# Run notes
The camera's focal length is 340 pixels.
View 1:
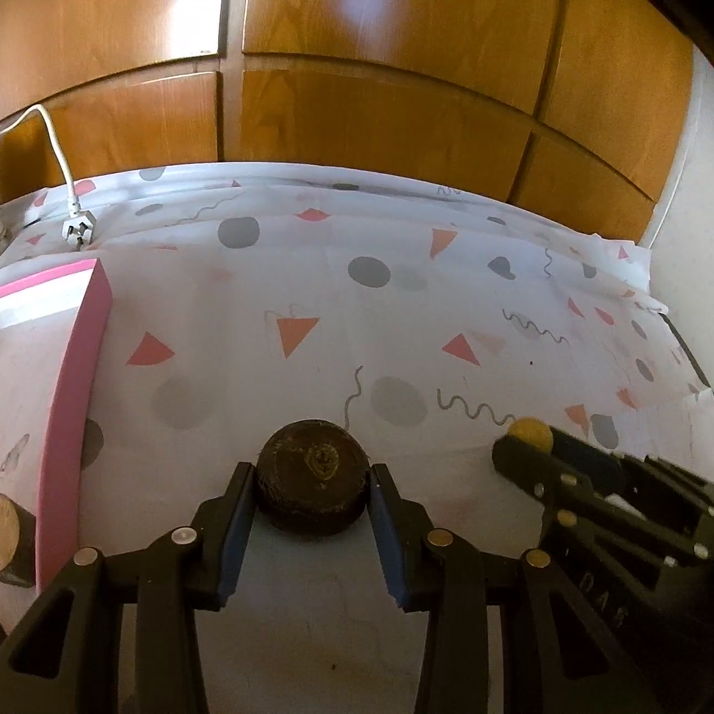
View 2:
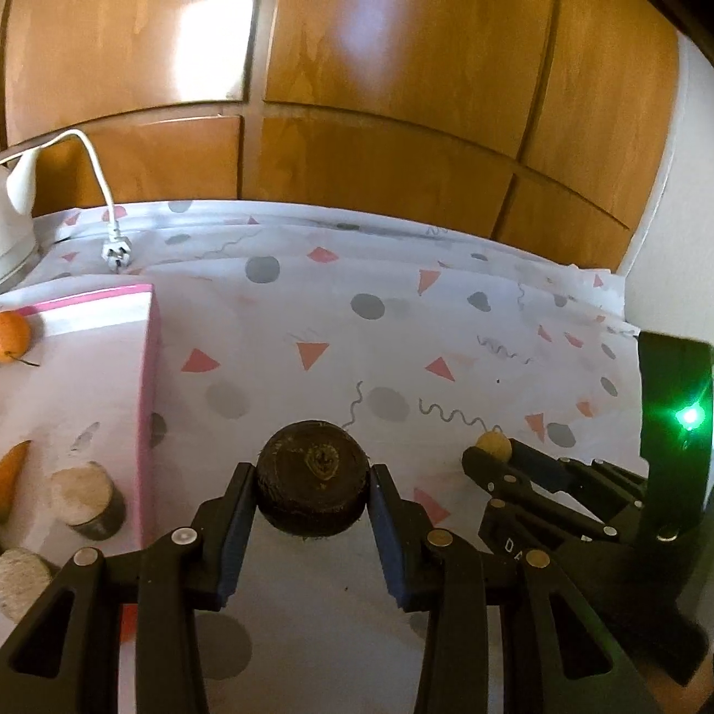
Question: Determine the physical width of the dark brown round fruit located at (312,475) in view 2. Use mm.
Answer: 37 mm.

